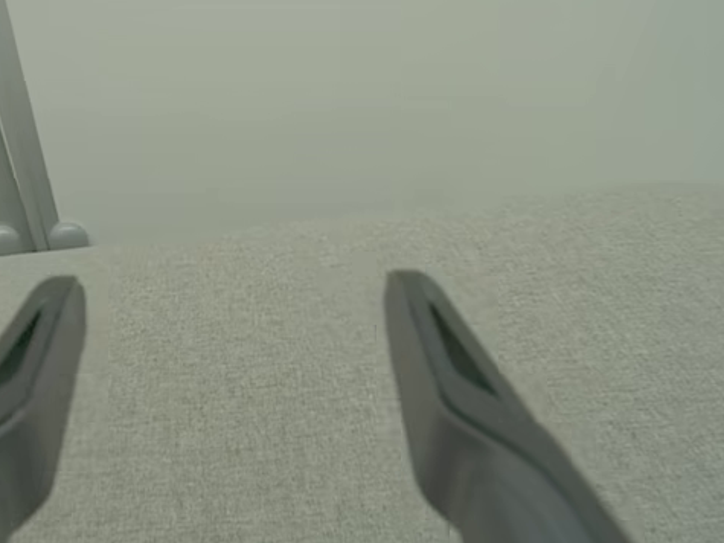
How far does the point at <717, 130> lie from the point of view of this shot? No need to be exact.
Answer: 83 centimetres
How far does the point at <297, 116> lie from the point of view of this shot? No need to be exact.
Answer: 72 centimetres
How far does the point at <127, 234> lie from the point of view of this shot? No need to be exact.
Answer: 75 centimetres
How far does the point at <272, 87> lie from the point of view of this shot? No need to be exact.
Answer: 70 centimetres
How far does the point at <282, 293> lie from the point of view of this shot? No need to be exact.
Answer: 38 centimetres
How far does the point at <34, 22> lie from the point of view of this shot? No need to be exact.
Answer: 63 centimetres
